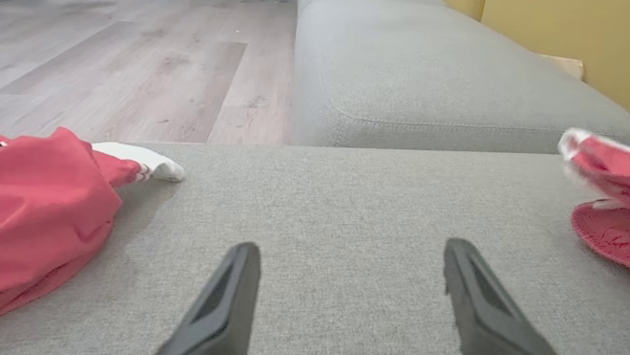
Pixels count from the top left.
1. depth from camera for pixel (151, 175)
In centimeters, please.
Somewhere near 38.5cm.
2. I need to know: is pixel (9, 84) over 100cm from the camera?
Yes
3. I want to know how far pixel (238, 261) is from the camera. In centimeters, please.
Its depth is about 9.8cm.
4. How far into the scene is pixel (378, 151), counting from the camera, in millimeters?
Looks like 488mm.
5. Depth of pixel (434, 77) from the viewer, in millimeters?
The depth is 776mm.
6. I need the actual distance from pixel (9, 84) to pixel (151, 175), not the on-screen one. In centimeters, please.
Close to 162.8cm.
